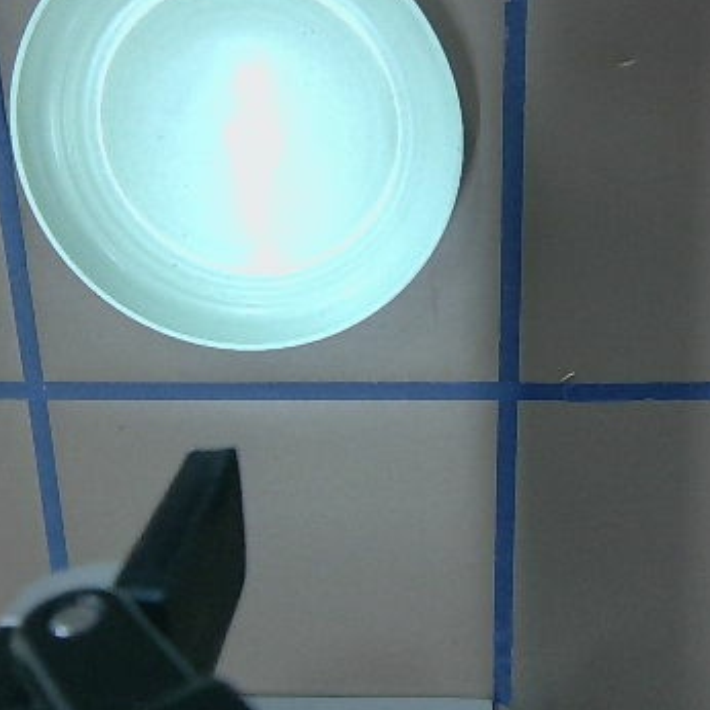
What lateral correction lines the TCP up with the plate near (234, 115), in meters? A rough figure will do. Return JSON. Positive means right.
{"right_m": -0.12}
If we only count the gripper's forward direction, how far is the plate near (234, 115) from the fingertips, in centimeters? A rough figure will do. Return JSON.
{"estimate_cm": 29}
